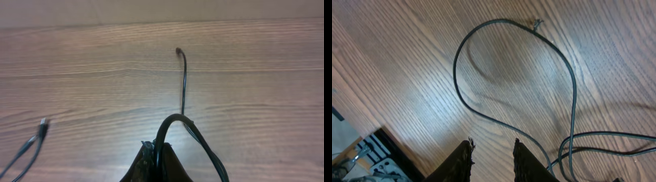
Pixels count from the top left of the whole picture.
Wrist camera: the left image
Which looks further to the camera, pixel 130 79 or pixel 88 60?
pixel 88 60

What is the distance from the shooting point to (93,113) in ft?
1.204

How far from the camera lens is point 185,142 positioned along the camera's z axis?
0.335m

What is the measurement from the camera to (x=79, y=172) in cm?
32.0

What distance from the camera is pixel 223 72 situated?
15.56 inches

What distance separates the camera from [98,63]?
16.51 inches

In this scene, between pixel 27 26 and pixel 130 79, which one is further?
pixel 27 26

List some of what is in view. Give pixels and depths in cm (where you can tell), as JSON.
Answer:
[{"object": "plug", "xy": [178, 50], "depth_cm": 42.5}, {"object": "single cable", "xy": [184, 81]}]

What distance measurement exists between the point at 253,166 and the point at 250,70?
216mm

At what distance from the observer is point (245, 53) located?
0.413 meters

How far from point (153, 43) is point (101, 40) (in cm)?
14.2

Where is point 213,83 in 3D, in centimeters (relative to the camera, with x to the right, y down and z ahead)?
(12.3, -1.5, 38.5)

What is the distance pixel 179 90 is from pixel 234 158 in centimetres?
17.9

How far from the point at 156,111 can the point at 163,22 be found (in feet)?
0.858

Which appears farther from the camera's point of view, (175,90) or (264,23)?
(264,23)

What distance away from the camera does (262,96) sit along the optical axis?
36.7 cm

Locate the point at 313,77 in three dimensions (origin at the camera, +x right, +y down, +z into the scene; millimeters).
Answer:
(357, -29, 380)

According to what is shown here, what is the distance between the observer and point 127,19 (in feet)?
1.497
